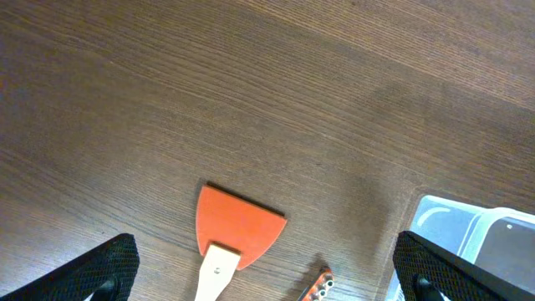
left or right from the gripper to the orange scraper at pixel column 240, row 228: Left
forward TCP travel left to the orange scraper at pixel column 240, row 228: 155 millimeters
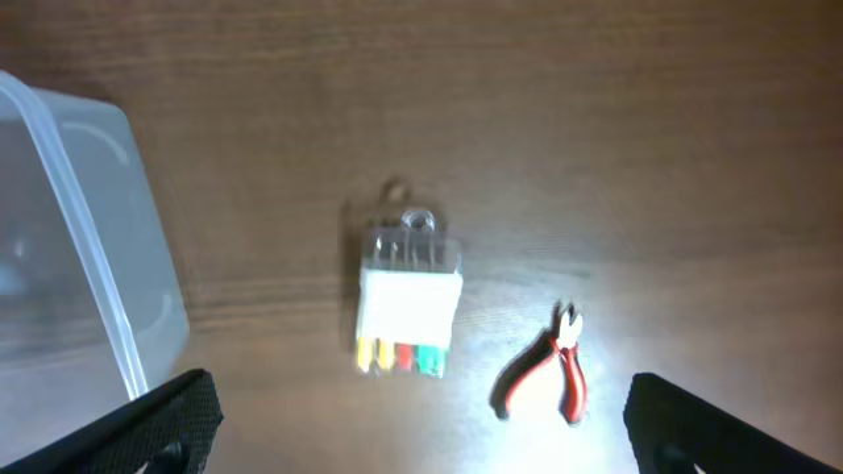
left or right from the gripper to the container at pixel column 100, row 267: Left
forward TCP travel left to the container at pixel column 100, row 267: 92 millimeters
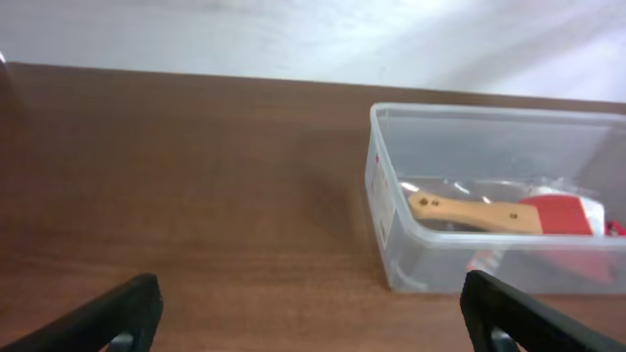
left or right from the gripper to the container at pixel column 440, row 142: Right
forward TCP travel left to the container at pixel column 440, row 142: 286 millimeters
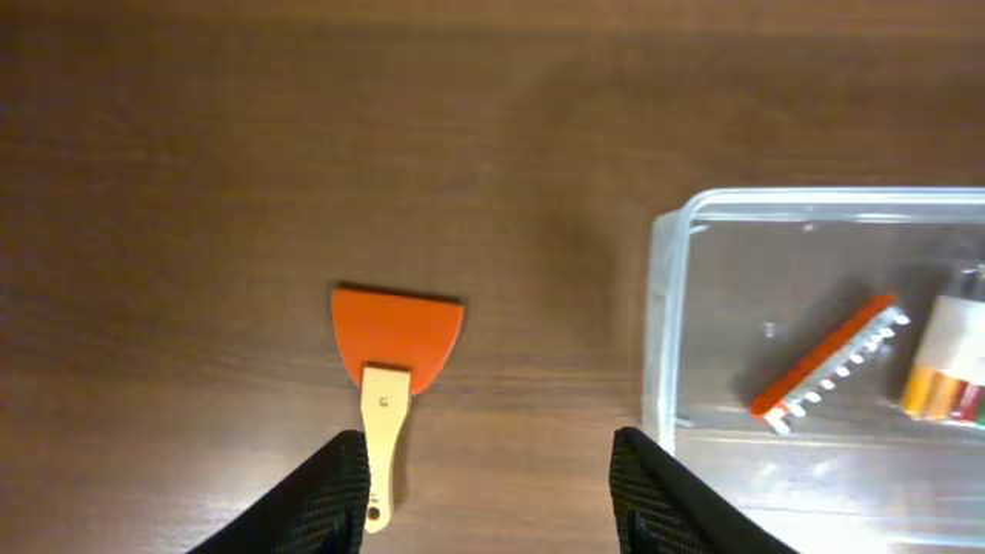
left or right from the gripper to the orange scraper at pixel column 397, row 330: Left
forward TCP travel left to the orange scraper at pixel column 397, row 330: 242 millimeters
